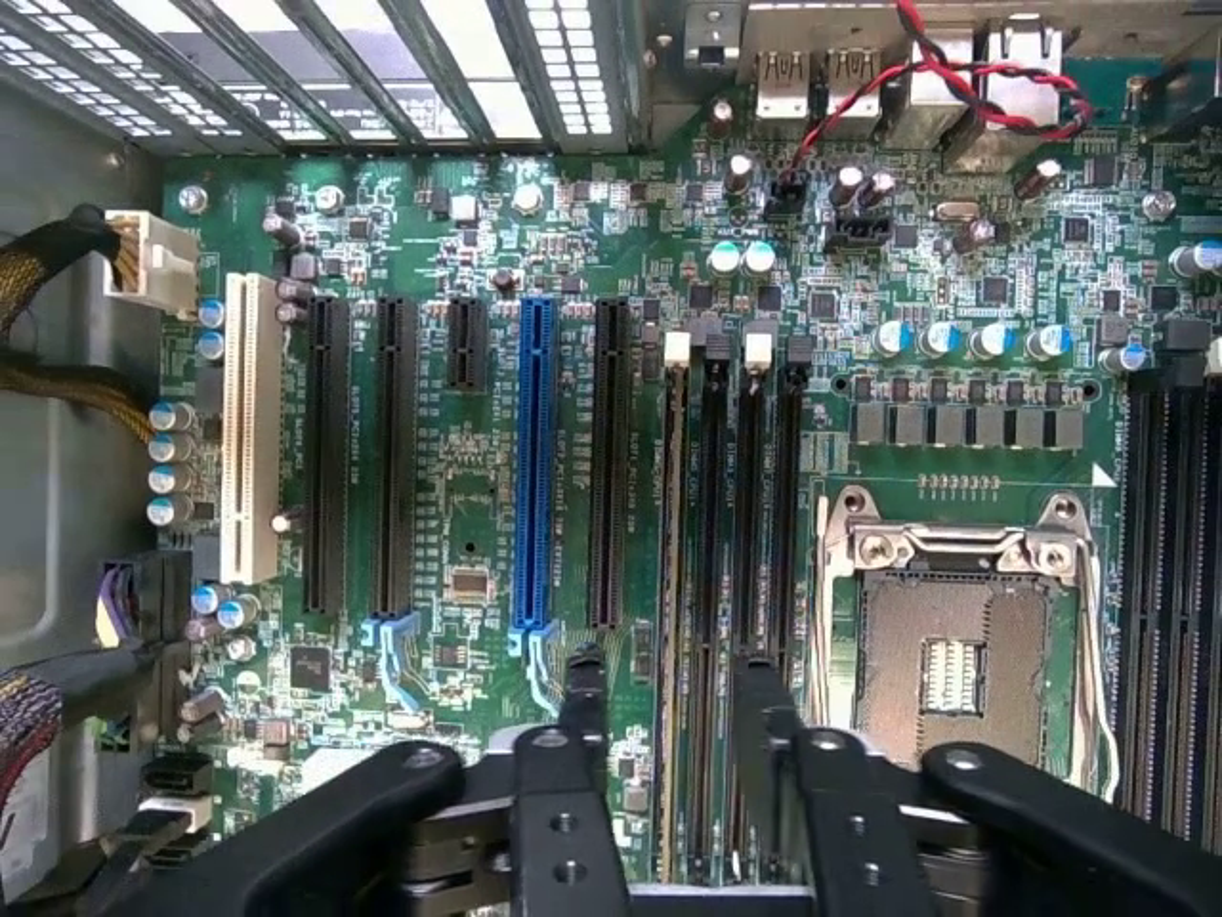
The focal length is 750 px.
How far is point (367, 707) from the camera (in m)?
0.219
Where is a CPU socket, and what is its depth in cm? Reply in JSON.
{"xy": [955, 650], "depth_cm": 20.3}
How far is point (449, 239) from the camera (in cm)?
21.5
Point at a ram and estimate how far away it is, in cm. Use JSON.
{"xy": [673, 574], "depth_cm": 20.7}
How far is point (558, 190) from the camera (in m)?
0.212
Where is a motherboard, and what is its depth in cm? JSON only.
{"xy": [459, 497], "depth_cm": 21.6}
